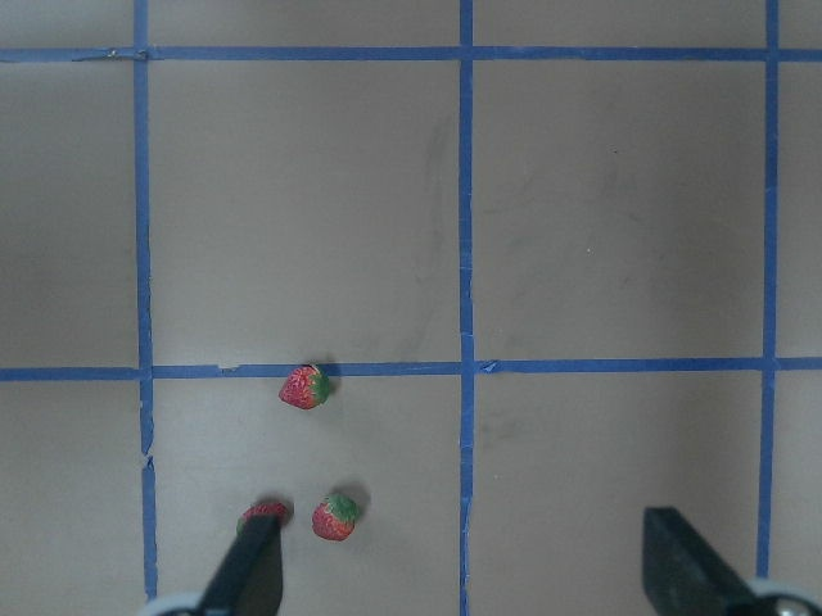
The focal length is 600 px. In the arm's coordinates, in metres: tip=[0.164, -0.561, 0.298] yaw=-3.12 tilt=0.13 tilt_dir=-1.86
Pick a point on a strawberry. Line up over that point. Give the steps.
Strawberry: at (306, 388)
Going straight down, the gripper lands at: (418, 392)
Offset right in the image ~ -0.082 m
Offset up in the image ~ 0.009 m
Image right, in the arm's axes = (cos(yaw), sin(yaw)) = (cos(-3.12), sin(-3.12)) = (-1.000, -0.022)
Image up, in the arm's axes = (-sin(yaw), cos(yaw)) = (0.022, -1.000)
Move = offset right * image right + offset up * image up = -0.082 * (-1.000, -0.022) + 0.009 * (0.022, -1.000) = (0.082, -0.007) m
Target = tip + move = (0.164, -0.561) + (0.082, -0.007) = (0.246, -0.568) m
Distance to move = sqrt(0.082**2 + (-0.007)**2) = 0.082 m
Lined up before moving (within 0.02 m)? 0.082 >= 0.02, so no
